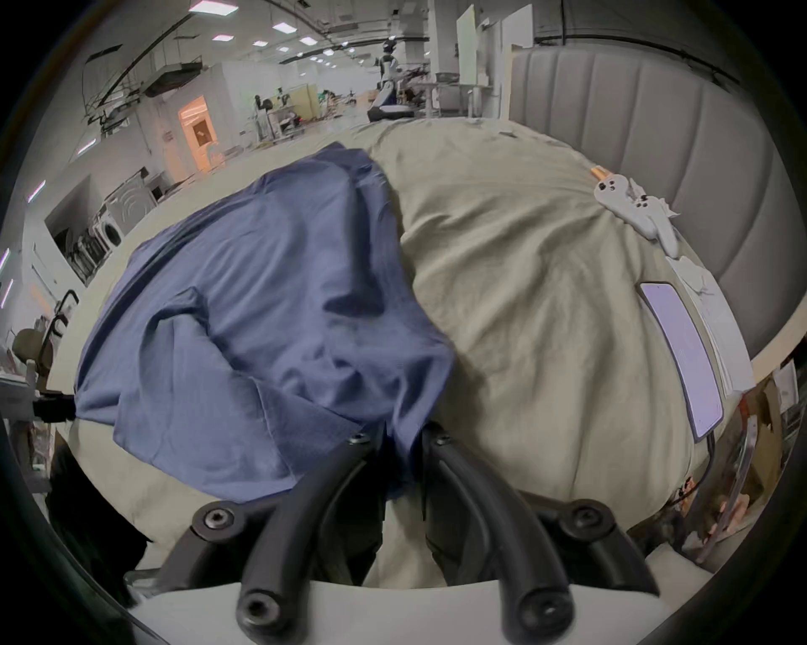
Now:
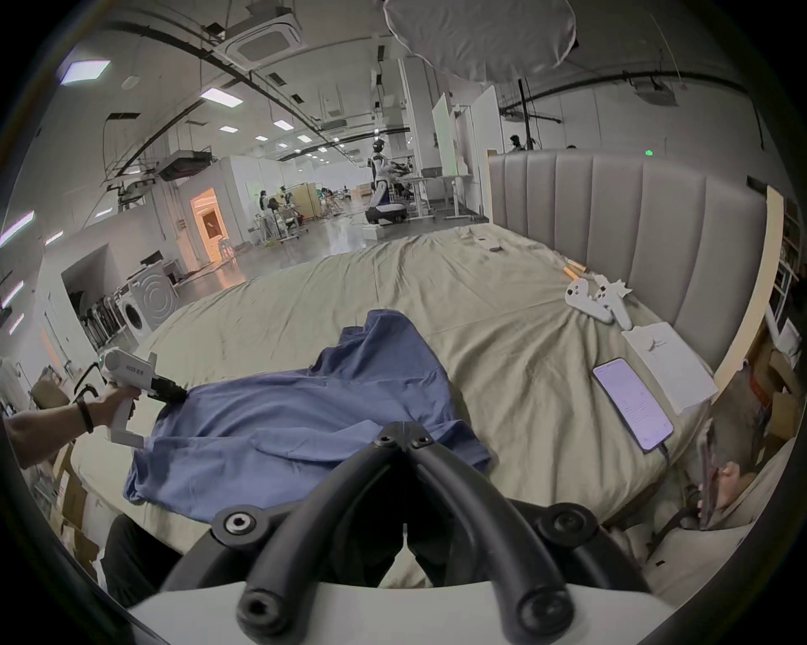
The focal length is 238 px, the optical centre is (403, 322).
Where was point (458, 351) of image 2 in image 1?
[432, 211]
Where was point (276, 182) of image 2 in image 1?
[274, 85]
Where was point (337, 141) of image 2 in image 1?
[346, 45]
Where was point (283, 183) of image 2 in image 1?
[281, 85]
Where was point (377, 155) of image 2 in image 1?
[387, 56]
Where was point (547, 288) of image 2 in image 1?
[569, 178]
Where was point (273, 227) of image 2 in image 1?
[267, 129]
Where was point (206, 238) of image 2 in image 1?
[195, 146]
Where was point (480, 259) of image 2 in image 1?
[485, 138]
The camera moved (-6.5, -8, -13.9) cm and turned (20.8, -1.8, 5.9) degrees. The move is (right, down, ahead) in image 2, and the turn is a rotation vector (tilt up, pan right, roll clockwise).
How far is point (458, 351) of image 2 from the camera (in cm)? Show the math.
In image 1: (432, 211)
Lens distortion: too large to triangulate
Depth by eye ≈ 39.8 cm
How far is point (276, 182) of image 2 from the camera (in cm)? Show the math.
In image 1: (274, 85)
Lens distortion: too large to triangulate
Depth by eye ≈ 585.1 cm
